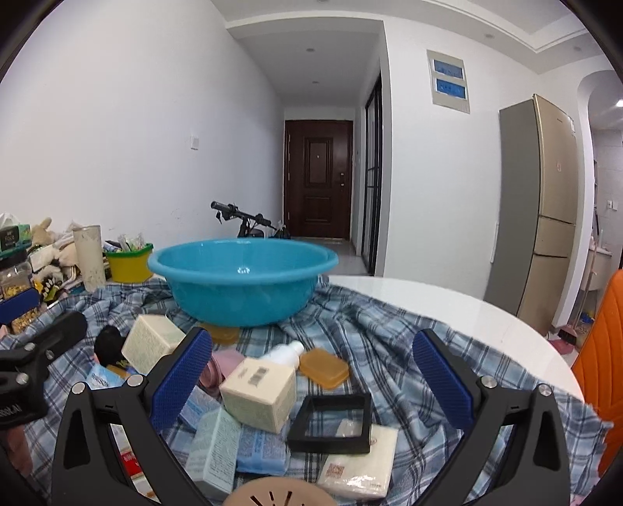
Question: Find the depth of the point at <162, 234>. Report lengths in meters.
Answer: Roughly 1.084 meters.

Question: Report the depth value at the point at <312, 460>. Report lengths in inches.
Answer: The depth is 6.3 inches.

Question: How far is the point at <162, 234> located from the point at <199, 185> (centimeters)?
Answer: That's roughly 50.5 centimeters.

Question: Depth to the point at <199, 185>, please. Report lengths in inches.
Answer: I'd estimate 56.2 inches.

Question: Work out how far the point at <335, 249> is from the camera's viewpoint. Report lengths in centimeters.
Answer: 376.7 centimeters.

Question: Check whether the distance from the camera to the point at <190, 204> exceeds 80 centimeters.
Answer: Yes

